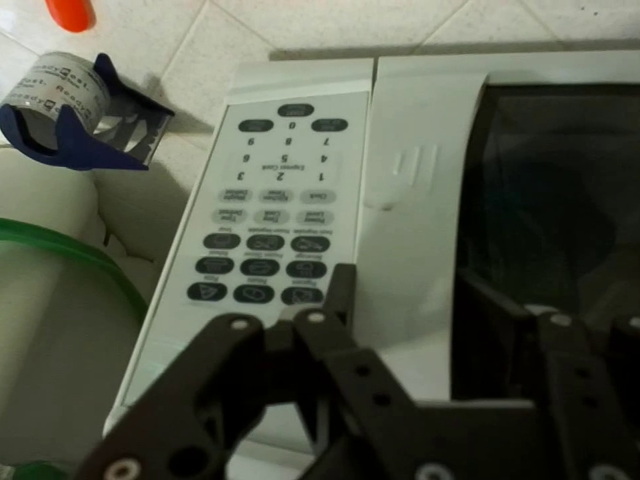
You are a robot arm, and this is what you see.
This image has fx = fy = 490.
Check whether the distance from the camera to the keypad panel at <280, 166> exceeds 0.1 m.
Yep.

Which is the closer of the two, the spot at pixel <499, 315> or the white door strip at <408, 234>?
The spot at pixel <499, 315>.

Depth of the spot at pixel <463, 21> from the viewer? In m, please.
0.271 m.

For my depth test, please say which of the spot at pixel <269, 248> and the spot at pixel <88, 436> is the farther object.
The spot at pixel <88, 436>.

